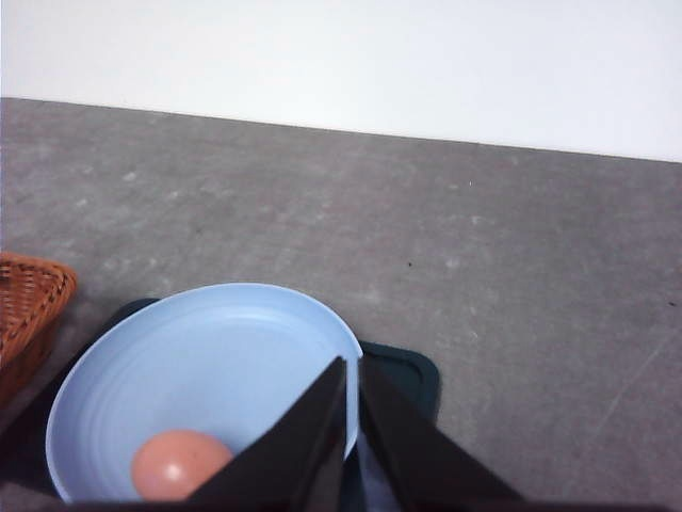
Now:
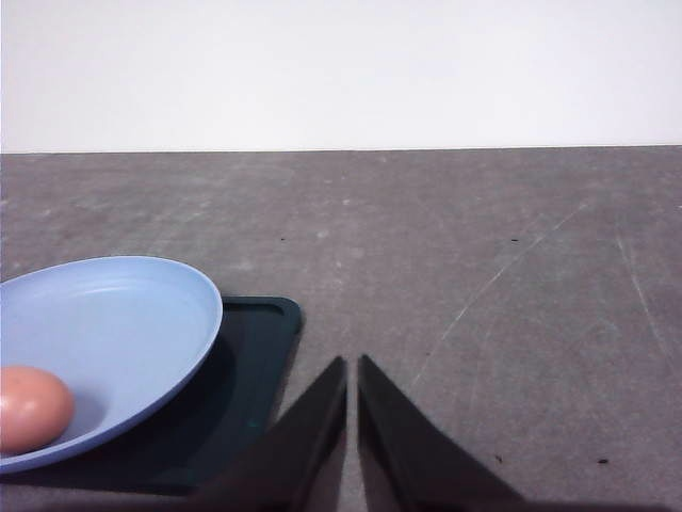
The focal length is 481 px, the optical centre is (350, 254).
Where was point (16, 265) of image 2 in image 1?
[153, 261]
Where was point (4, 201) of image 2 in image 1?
[132, 173]
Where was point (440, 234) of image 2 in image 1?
[585, 282]
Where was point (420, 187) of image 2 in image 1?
[558, 207]
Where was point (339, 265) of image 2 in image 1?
[473, 311]
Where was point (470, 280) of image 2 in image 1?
[623, 356]
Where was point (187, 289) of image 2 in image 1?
[325, 334]
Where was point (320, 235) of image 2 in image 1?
[450, 264]
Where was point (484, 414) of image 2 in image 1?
out of view
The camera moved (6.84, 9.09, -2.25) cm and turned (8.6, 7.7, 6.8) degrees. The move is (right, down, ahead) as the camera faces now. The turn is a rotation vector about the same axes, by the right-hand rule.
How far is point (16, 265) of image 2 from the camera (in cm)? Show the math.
In image 1: (153, 261)
Lens distortion: small
Without the rotation = (153, 261) rotated by (-8.6, -7.7, -6.8) degrees = (75, 366)
Parallax in y = 366 − 265 = 101 px
Pixels from centre = 366 − 254 = 112 px
Depth = (focal length × move down − pixels from centre × move ahead) ÷ parallax = (481 × 9.09 − 112 × (-2.25)) ÷ 101 = (4372.29 − (-252)) ÷ 101 = 4624.29 ÷ 101 = 45.8 cm
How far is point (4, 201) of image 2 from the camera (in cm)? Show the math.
In image 1: (132, 173)
Lens distortion: small
Without the rotation = (132, 173) rotated by (-8.6, -7.7, -6.8) degrees = (47, 275)
Parallax in y = 275 − 201 = 74 px
Pixels from centre = 275 − 254 = 21 px
Depth = (focal length × move down − pixels from centre × move ahead) ÷ parallax = (481 × 9.09 − 21 × (-2.25)) ÷ 74 = (4372.29 − (-47.25)) ÷ 74 = 4419.54 ÷ 74 = 59.7 cm
